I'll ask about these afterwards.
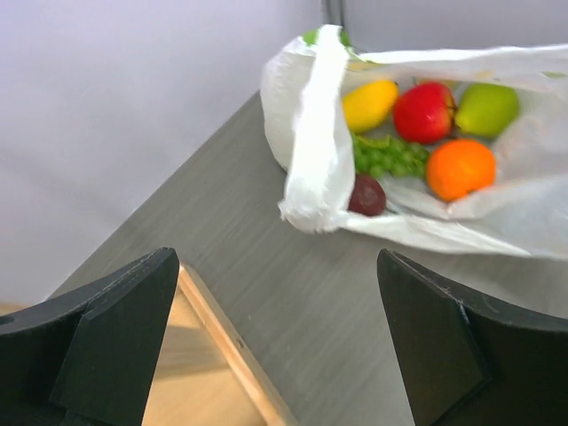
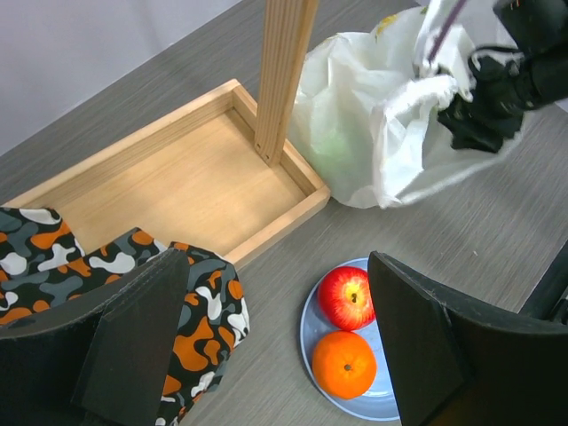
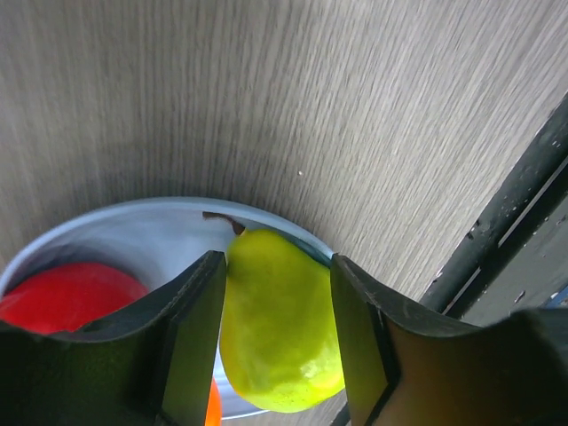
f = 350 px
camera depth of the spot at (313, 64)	13.4 centimeters
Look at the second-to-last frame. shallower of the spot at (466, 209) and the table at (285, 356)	the table at (285, 356)
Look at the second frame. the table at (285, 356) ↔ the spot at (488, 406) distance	41.5 centimeters
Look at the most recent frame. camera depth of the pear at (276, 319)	14.7 centimeters
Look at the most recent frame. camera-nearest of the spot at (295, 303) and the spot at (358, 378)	the spot at (358, 378)
